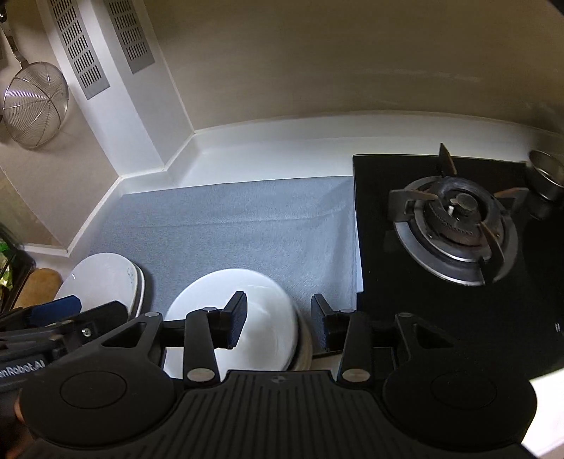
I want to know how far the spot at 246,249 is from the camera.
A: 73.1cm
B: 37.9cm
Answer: B
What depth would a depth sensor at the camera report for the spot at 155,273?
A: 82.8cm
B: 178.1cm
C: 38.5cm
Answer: C
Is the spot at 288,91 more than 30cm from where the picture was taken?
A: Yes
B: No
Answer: A
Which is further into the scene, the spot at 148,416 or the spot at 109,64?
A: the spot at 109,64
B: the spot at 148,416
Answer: A
